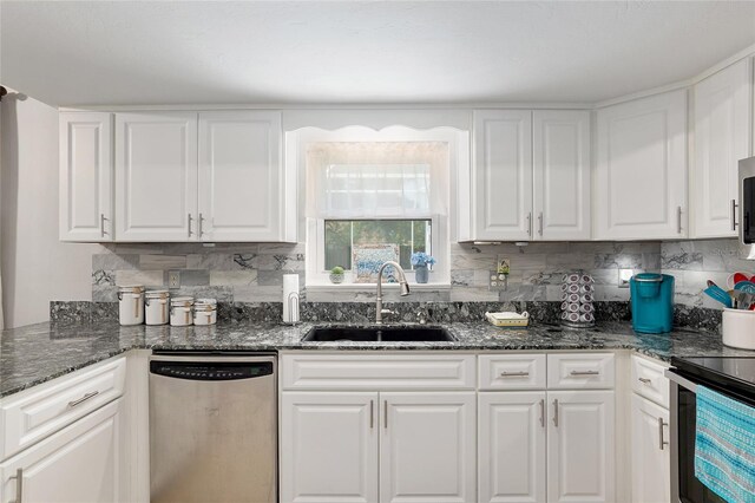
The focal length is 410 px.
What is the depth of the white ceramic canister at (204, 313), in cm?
243.6
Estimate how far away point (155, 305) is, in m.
2.449
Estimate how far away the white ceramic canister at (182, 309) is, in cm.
241.6
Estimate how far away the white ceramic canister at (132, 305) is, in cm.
243.8
